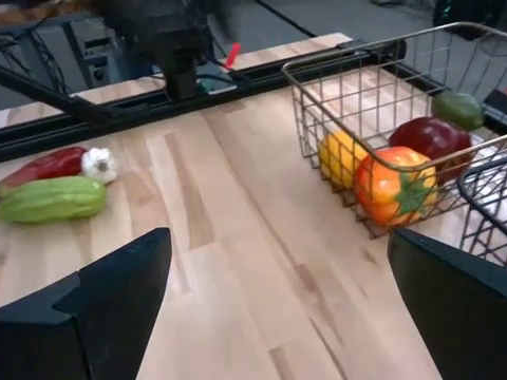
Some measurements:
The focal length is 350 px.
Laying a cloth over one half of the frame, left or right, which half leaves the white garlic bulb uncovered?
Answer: right
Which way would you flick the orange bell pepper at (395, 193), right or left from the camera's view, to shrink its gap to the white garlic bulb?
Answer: left
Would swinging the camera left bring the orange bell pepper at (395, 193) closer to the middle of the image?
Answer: no
